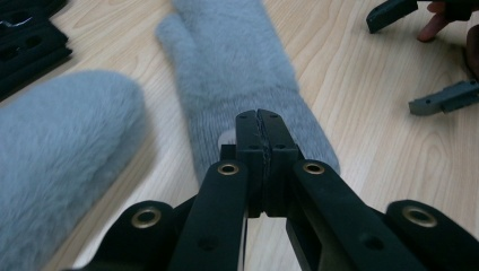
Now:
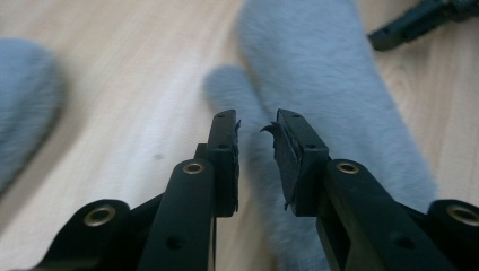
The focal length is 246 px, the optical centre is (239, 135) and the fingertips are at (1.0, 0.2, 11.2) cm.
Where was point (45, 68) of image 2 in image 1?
[142, 101]
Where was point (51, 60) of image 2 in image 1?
[144, 93]
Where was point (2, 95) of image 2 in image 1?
[110, 124]
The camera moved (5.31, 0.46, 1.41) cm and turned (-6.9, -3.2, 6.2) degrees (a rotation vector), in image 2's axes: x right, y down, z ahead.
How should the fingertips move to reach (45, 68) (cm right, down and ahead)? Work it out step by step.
In image 1: (142, 101)
Lens distortion: small
With the camera's turn undone = (142, 101) rotated by (6.9, 3.2, -6.2) degrees = (151, 81)
Parallax in x = 151 - 45 = 106 px
Pixels from centre = 151 - 239 = -88 px
Depth = (focal length * move right - pixels from centre * move ahead) / parallax = (246 * 5.31 - (-88) * 1.41) / 106 = (1306.26 - (-124.08)) / 106 = 1430.34 / 106 = 13.5 cm
Right of the camera ≈ -10.8 cm
Down from the camera ≈ -3.7 cm
From the fingertips = (right, down, depth) - fingertips = (-10.8, -3.7, 13.5) - (1.0, 0.2, 11.2) = (-11.8, -3.9, 2.3) cm
Between the fingers? no
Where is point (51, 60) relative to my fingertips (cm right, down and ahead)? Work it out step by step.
In image 1: (144, 93)
Lens distortion: small
With the camera's turn undone = (144, 93) rotated by (6.9, 3.2, -6.2) degrees = (152, 73)
Parallax in x = 152 - 51 = 101 px
Pixels from centre = 152 - 239 = -87 px
Depth = (focal length * move right - pixels from centre * move ahead) / parallax = (246 * 5.31 - (-87) * 1.41) / 101 = (1306.26 - (-122.67)) / 101 = 1428.93 / 101 = 14.1 cm
Right of the camera ≈ -10.9 cm
Down from the camera ≈ -4.4 cm
From the fingertips = (right, down, depth) - fingertips = (-10.9, -4.4, 14.1) - (1.0, 0.2, 11.2) = (-11.9, -4.6, 2.9) cm
Between the fingers? no
